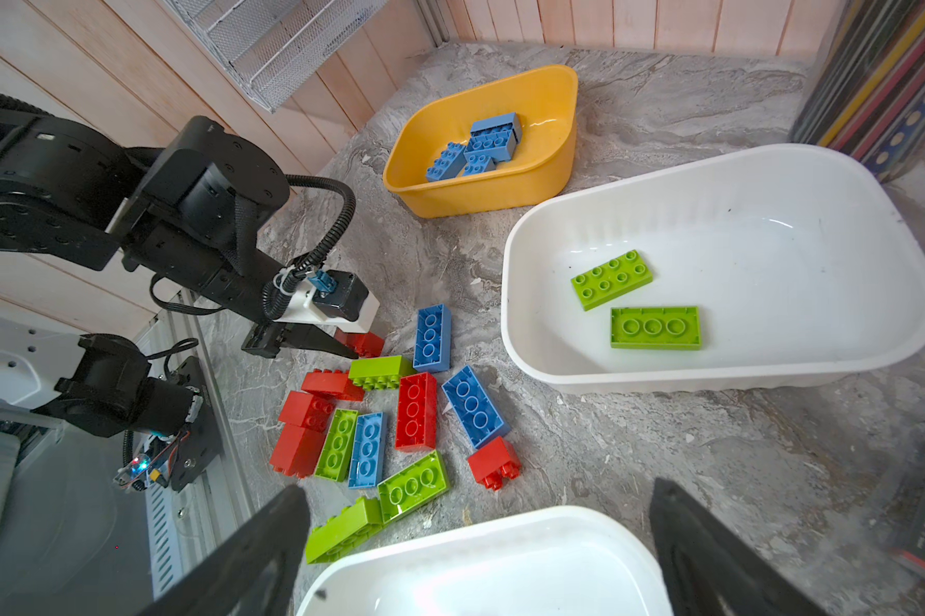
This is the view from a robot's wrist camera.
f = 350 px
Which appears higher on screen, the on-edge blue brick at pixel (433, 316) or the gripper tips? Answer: The on-edge blue brick at pixel (433, 316) is higher in the photo.
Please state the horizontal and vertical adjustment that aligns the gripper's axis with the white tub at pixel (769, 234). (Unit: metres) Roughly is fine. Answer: The offset is 0.25 m to the right and 0.01 m up.
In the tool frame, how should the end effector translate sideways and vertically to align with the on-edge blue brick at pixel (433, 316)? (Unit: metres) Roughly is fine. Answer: The sideways and vertical offset from the gripper's axis to the on-edge blue brick at pixel (433, 316) is 0.04 m to the left and 0.09 m down.
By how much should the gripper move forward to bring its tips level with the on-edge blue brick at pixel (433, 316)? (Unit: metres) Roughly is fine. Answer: About 0.26 m.
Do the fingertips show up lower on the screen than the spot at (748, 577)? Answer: No.
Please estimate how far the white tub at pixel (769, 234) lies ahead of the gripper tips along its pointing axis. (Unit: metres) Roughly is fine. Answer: 0.21 m along the approach axis.
